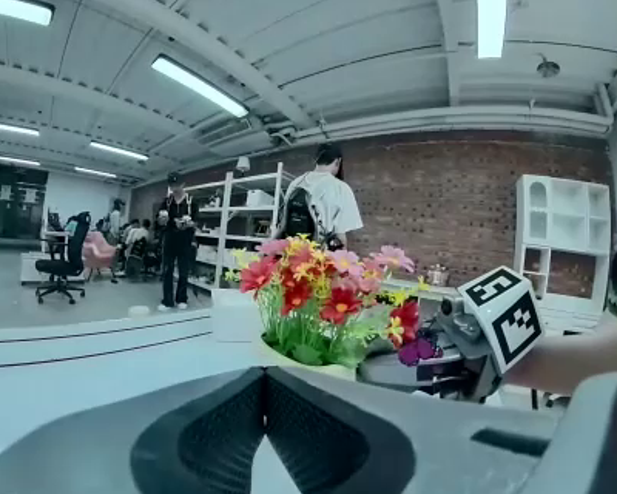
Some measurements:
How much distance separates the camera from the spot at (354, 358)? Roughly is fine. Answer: 0.2 metres
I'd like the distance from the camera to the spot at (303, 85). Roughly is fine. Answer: 2.6 metres
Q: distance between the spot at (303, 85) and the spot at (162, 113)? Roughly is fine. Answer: 2.4 metres
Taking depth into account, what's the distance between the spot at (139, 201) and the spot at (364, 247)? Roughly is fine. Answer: 5.8 metres
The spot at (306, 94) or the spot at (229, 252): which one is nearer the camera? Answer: the spot at (306, 94)
